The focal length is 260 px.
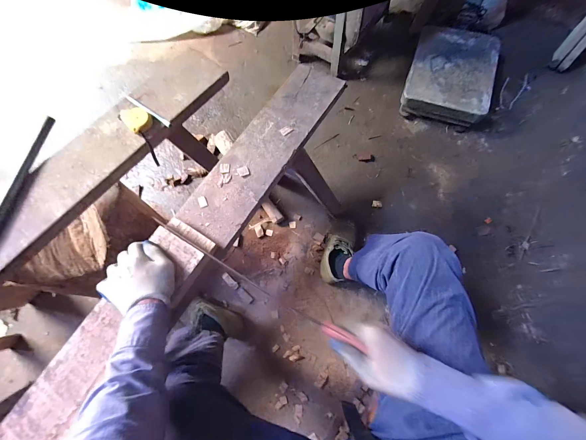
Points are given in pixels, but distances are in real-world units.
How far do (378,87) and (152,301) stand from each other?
1.243 meters

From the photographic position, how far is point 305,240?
3.188 ft

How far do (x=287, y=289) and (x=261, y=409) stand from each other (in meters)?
0.365

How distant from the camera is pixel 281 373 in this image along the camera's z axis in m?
0.827

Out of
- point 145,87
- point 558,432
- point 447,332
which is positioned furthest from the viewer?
point 145,87

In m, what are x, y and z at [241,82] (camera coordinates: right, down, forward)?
(-0.255, -0.676, 1.268)

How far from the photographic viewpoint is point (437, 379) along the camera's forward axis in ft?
1.087

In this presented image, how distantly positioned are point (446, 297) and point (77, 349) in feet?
2.000

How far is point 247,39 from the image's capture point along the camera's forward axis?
1.345 metres

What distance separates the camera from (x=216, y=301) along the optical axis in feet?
2.996

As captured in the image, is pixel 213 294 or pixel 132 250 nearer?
pixel 132 250

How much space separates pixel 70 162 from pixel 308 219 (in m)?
0.714

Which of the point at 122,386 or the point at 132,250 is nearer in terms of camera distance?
the point at 122,386

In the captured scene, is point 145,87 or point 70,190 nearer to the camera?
point 70,190

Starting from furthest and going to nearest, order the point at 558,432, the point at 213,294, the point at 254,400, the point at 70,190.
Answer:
the point at 213,294
the point at 254,400
the point at 70,190
the point at 558,432

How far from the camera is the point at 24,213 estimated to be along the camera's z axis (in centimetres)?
54.8

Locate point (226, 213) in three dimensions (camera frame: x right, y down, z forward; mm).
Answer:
(-133, -14, 519)

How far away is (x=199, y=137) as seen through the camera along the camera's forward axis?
109.8 centimetres

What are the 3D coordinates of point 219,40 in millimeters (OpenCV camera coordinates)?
(-382, -937, 1348)

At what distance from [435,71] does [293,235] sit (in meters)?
0.872

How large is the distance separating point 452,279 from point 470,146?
3.052 feet

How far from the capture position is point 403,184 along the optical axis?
3.389ft

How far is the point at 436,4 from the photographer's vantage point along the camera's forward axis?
3.626 ft
